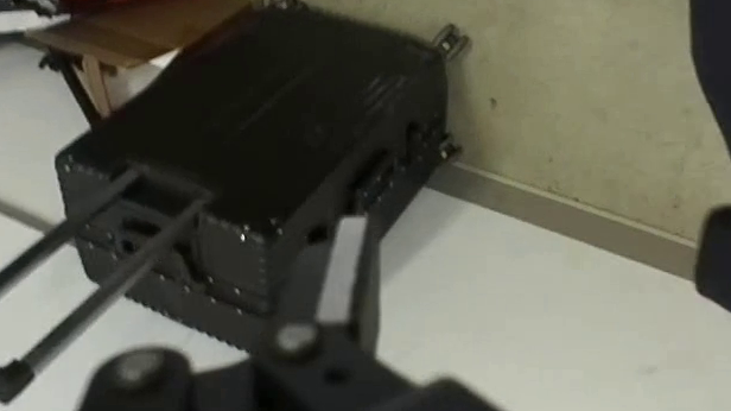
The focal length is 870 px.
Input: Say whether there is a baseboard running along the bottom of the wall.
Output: Yes, there is.
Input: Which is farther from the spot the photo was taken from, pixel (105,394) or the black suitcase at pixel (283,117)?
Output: black suitcase at pixel (283,117)
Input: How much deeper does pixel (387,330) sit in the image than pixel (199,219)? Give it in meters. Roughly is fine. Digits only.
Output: 0.3
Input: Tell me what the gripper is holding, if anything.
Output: Nothing that can be seen.
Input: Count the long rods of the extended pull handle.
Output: There are two long rods.
